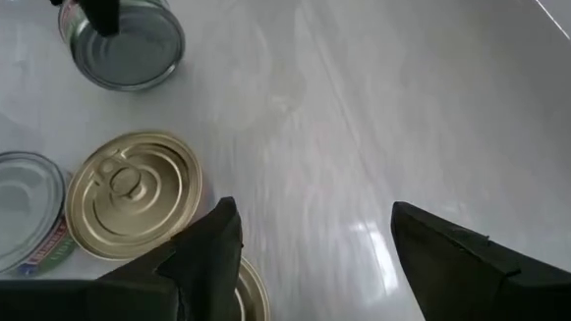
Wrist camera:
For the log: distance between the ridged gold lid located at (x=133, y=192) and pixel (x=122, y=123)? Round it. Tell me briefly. As the crow flies, the ridged gold lid located at (x=133, y=192) to pixel (x=122, y=123) is 4 in.
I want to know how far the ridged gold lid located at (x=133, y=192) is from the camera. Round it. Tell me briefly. Along the camera's viewing axis, the ridged gold lid located at (x=133, y=192) is 8 in out.
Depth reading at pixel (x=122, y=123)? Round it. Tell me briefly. The distance from the camera to pixel (x=122, y=123) is 11 in.
